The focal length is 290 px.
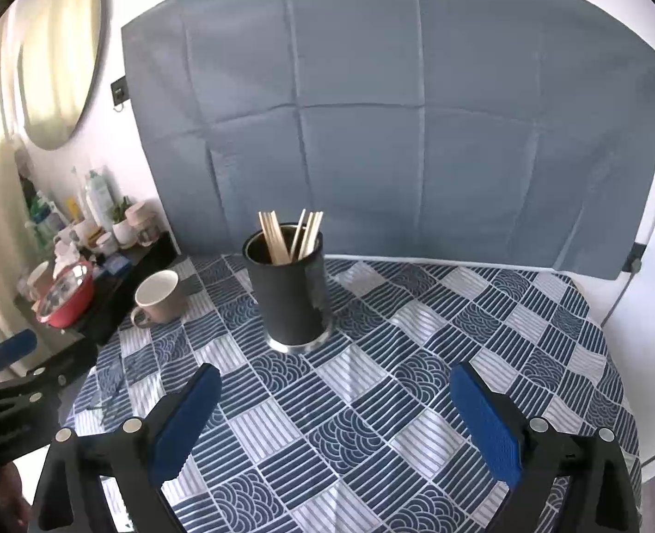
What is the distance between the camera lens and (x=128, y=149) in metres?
0.521

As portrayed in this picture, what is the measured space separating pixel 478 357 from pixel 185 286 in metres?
0.590

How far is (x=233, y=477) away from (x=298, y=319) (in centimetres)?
23.3

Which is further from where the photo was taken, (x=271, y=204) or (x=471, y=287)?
(x=271, y=204)

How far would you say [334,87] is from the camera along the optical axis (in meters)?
0.394

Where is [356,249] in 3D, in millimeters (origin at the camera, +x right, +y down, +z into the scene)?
(60, -35, 585)

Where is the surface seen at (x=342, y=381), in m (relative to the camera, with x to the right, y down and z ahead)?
(0.021, 0.160, 0.374)

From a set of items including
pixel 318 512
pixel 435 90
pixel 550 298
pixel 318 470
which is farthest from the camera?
pixel 550 298

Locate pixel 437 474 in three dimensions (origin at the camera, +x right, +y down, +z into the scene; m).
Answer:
(0.131, 0.243, 0.251)

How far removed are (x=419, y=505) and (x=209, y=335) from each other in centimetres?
41.9

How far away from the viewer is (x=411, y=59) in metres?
0.342

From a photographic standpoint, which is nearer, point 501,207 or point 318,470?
point 318,470

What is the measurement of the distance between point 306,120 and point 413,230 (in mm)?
284

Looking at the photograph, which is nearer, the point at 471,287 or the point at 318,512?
the point at 318,512

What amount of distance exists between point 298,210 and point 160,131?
0.357m

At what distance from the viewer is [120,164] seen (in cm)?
54.9

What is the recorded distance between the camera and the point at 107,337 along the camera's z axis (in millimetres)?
452

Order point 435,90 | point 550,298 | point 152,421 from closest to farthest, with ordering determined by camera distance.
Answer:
point 152,421 → point 435,90 → point 550,298

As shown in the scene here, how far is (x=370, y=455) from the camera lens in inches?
11.21

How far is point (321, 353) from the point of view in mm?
418

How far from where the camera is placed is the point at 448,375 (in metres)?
0.359

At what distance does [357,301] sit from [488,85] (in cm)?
44.2

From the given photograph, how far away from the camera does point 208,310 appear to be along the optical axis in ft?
1.675
